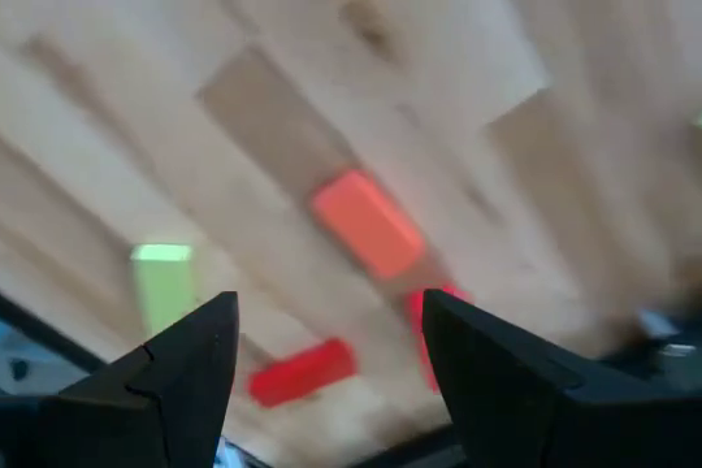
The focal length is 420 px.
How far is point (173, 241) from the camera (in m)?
0.244
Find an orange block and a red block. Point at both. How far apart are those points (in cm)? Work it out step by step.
Orange block: at (365, 225), depth ~ 22.0 cm
Red block: at (300, 371), depth ~ 29.0 cm
Offset across the image ~ 10.4 cm
Depth offset = 29.0 - 22.0 = 7.0 cm
Distance = sqrt(offset across the image**2 + depth offset**2) = sqrt(10.4**2 + 7.0**2) = 12.5 cm
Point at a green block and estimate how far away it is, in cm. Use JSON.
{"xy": [164, 278], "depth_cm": 24.3}
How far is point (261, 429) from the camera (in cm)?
34.5
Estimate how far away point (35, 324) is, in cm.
28.0
